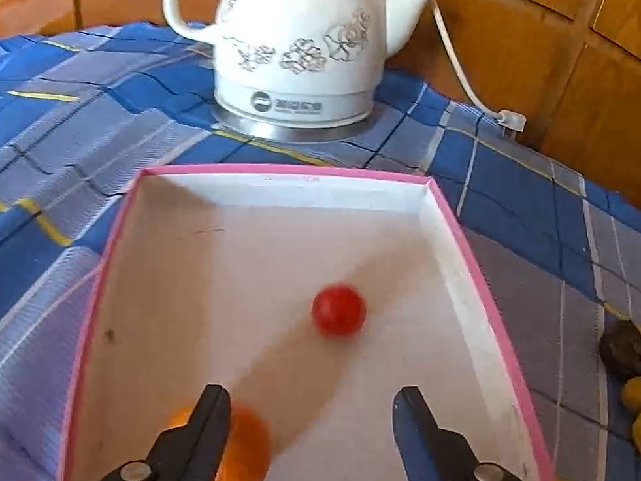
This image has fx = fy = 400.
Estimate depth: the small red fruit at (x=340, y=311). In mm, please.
That's 183 mm.

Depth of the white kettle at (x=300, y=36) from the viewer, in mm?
The white kettle at (x=300, y=36) sits about 245 mm away.

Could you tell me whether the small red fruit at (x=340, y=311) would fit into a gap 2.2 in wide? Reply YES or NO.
YES

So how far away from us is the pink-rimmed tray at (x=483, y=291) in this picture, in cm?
Maybe 19 cm.

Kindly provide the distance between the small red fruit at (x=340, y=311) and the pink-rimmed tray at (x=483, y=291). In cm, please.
I'd say 8 cm.

